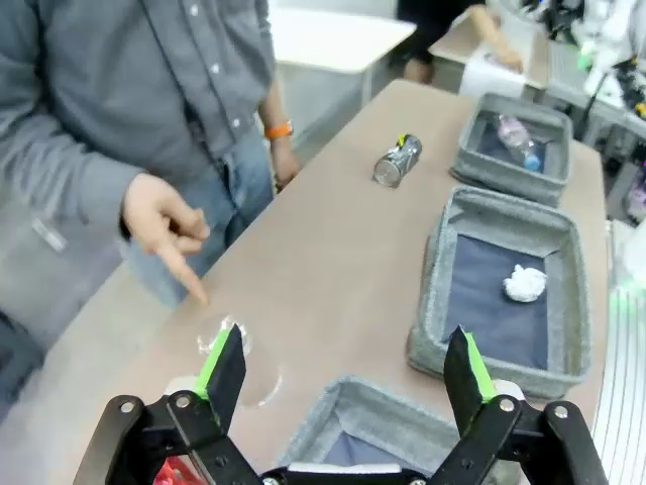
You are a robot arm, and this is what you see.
**Question:** which of the surface at 392,125 and the surface at 283,342 does the camera see from farther away
A) the surface at 392,125
B) the surface at 283,342
**Answer:** A

**Question:** Is the surface at 40,371 or the surface at 554,276 the nearer one?
A) the surface at 40,371
B) the surface at 554,276
**Answer:** B

**Question:** how far is the surface at 554,276 from the surface at 392,125 in real life
A) 561 mm
B) 875 mm
**Answer:** A

**Question:** Distance of the surface at 491,350 from the lens?
A) 108 mm
B) 461 mm
C) 175 mm
D) 284 mm
**Answer:** B

